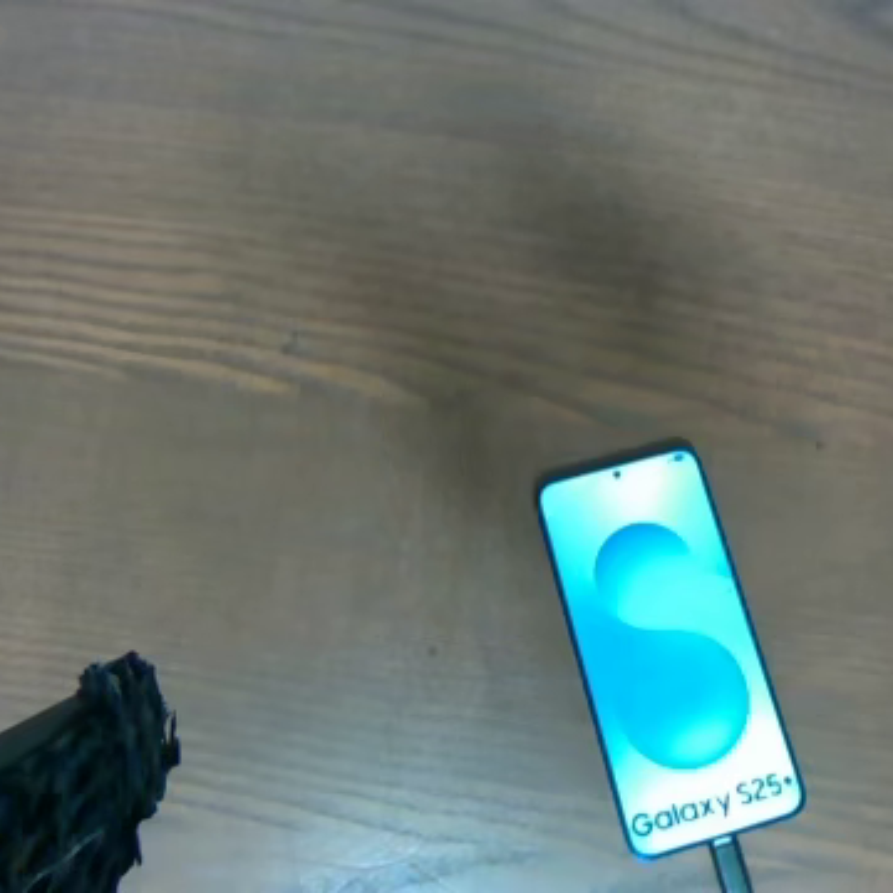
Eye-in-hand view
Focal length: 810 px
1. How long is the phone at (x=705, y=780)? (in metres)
approx. 0.161 m
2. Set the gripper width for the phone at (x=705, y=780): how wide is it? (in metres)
approx. 0.074 m
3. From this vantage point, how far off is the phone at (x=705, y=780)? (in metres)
approx. 0.322 m
